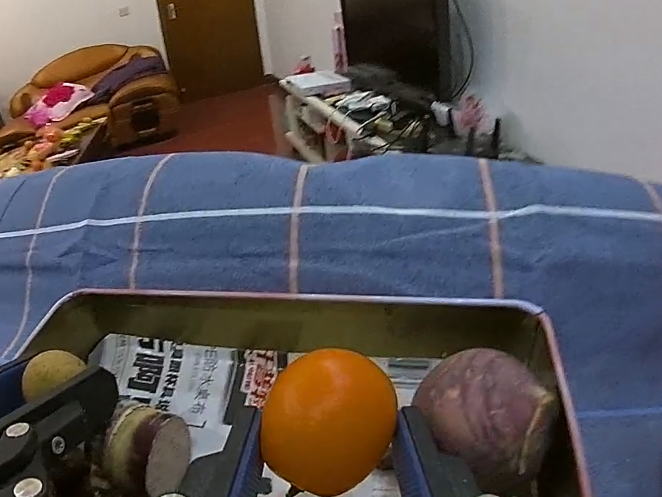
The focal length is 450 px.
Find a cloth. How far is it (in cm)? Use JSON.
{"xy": [642, 276], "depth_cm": 16.5}
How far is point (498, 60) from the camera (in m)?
1.147
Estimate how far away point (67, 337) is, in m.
0.182
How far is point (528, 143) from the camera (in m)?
1.167
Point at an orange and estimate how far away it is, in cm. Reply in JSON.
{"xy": [329, 412], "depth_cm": 10.3}
